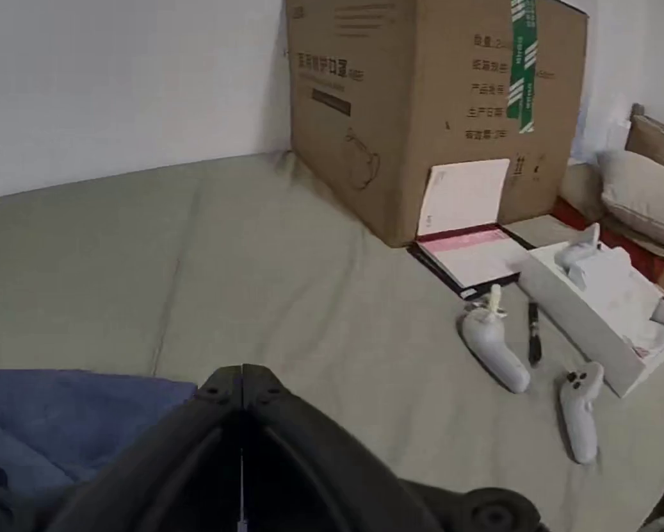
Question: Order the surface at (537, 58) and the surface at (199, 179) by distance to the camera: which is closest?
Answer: the surface at (537, 58)

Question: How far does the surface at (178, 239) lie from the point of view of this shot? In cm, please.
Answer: 63.8 centimeters

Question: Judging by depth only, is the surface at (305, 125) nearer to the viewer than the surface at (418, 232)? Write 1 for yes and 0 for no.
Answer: 0

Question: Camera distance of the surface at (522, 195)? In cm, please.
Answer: 75.9 centimeters

